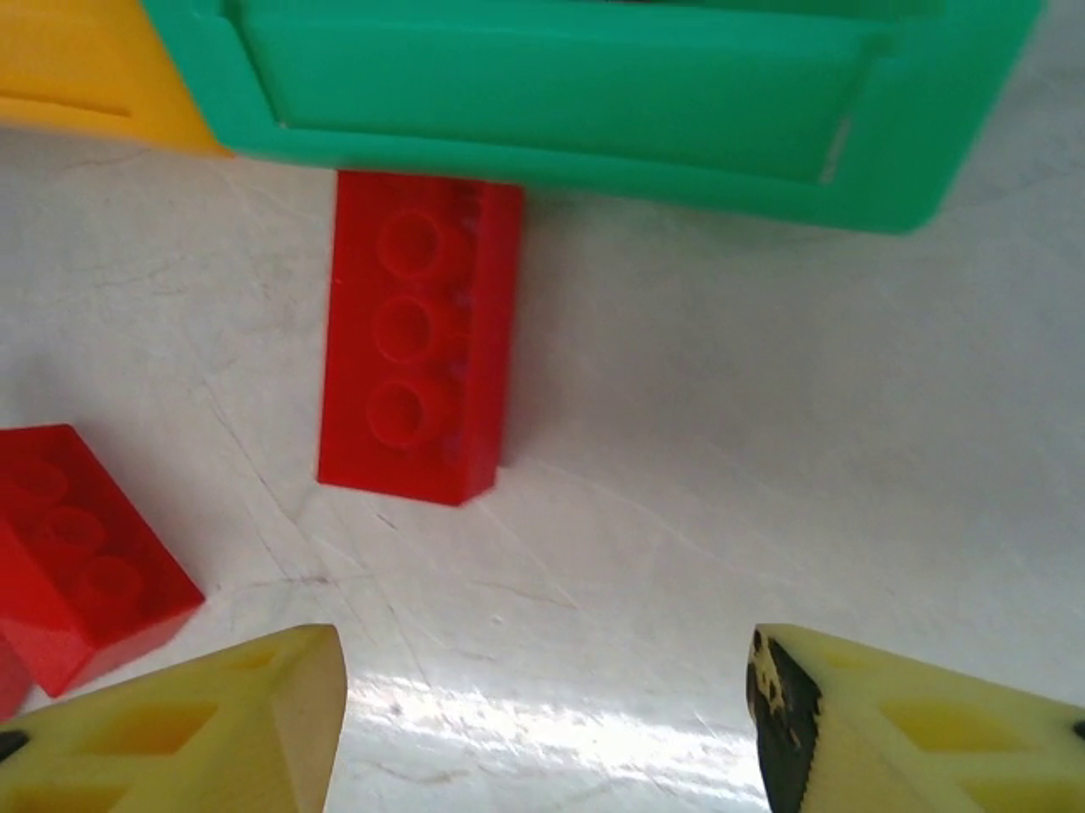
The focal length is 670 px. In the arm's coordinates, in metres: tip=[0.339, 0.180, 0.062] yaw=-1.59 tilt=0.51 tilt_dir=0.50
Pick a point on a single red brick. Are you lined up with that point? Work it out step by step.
Single red brick: pixel (416, 358)
Spot straight below the gripper: (606, 571)
Error right in the image ≈ -0.031 m
Error up in the image ≈ 0.044 m
Image right, in the arm's axes = (cos(yaw), sin(yaw)) = (cos(-1.59), sin(-1.59)) = (-0.019, -1.000)
Image up, in the arm's axes = (-sin(yaw), cos(yaw)) = (1.000, -0.019)
Move = error right * image right + error up * image up = -0.031 * (-0.019, -1.000) + 0.044 * (1.000, -0.019) = (0.045, 0.030) m
New position = tip + move = (0.339, 0.180) + (0.045, 0.030) = (0.384, 0.210) m
Distance to move = sqrt(0.045^2 + 0.030^2) = 0.054 m
Lined up (within 0.02 m)? 0.054 >= 0.02, so no
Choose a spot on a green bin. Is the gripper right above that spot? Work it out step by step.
Green bin: pixel (560, 102)
Spot straight below the gripper: (606, 571)
Error right in the image ≈ 0.001 m
Error up in the image ≈ 0.080 m
Image right, in the arm's axes = (cos(yaw), sin(yaw)) = (cos(-1.59), sin(-1.59)) = (-0.019, -1.000)
Image up, in the arm's axes = (-sin(yaw), cos(yaw)) = (1.000, -0.019)
Move = error right * image right + error up * image up = 0.001 * (-0.019, -1.000) + 0.080 * (1.000, -0.019) = (0.080, -0.003) m
New position = tip + move = (0.339, 0.180) + (0.080, -0.003) = (0.419, 0.177) m
Distance to move = sqrt(0.080^2 + (-0.003)^2) = 0.080 m
Lined up (within 0.02 m)? 0.080 >= 0.02, so no
